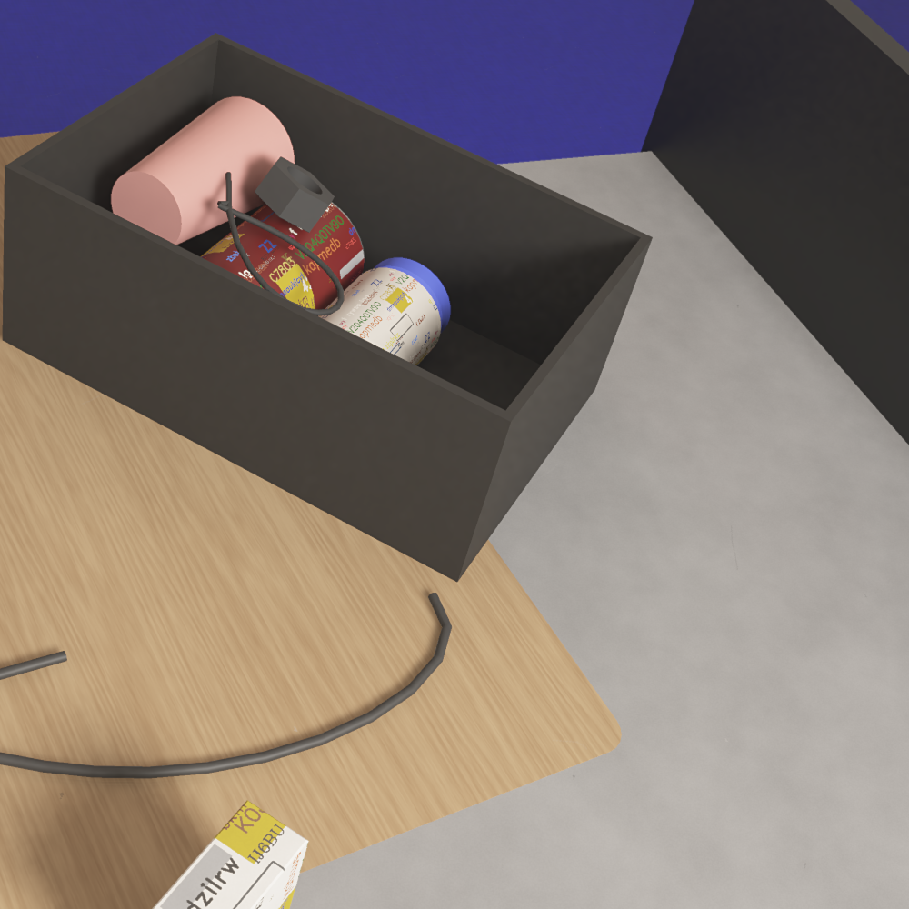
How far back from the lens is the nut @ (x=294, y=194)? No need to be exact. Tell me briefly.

Looks like 0.84 meters.

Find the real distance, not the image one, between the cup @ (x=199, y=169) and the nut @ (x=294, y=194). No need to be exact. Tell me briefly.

Close to 0.06 meters.

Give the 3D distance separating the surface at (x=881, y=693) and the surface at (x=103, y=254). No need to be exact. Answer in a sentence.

It comes to 0.48 meters.

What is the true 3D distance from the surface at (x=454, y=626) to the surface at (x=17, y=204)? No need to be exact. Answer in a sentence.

They're about 0.32 meters apart.

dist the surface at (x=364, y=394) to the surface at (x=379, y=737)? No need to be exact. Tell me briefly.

approx 0.17 meters

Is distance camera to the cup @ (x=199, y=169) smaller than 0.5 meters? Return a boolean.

false

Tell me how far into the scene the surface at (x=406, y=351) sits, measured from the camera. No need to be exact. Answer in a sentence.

The camera is 0.86 meters from the surface at (x=406, y=351).

